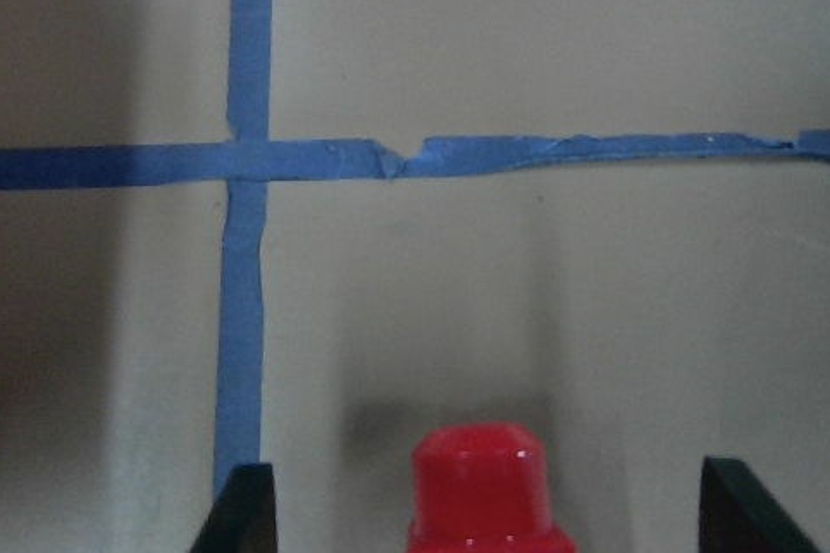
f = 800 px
> fingertips—the red block at (488, 552) distance? Tell me briefly.
My estimate: 15 mm.
